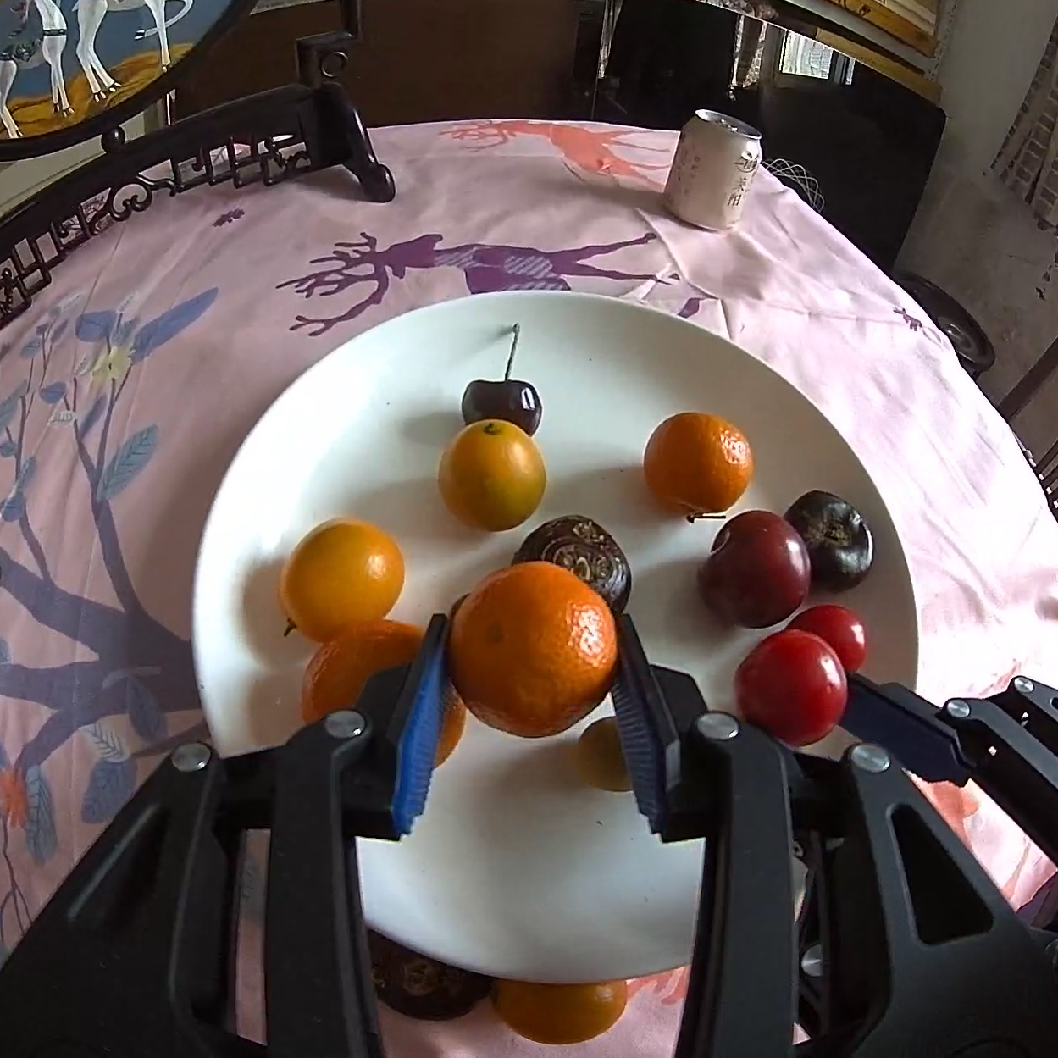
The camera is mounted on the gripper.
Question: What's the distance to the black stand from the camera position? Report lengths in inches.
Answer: 10.1 inches

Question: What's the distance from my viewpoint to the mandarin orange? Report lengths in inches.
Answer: 4.0 inches

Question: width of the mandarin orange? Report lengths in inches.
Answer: 1.5 inches

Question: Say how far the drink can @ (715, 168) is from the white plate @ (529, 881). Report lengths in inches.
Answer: 16.6 inches

